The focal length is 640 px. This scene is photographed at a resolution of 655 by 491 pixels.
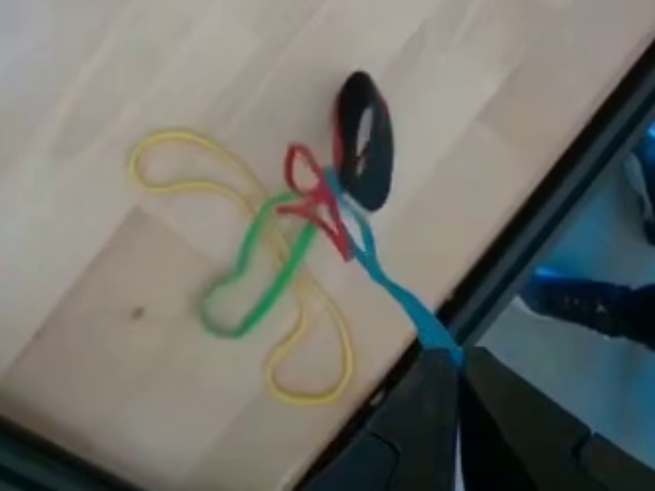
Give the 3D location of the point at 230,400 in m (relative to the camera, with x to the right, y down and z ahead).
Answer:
(-0.045, 0.073, 0.300)

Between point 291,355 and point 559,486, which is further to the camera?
point 291,355

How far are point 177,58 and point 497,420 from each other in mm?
227

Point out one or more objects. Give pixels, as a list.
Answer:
- small black ring (365, 137)
- blue rubber band (418, 323)

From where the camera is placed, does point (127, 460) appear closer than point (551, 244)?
Yes

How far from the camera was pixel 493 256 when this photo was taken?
0.32 metres

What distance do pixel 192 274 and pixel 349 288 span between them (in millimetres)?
71

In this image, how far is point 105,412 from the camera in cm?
29.0

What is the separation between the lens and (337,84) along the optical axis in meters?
0.28

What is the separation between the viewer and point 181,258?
0.28 metres

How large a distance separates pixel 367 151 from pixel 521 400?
0.697 feet

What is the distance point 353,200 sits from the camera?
293 millimetres

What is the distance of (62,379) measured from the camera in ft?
0.93

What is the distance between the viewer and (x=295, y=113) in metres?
0.28

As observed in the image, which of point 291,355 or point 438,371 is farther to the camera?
point 291,355

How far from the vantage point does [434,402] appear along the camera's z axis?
0.263 ft

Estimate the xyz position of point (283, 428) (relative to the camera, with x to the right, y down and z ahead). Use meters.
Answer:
(-0.021, 0.089, 0.310)

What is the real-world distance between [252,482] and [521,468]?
0.885 feet
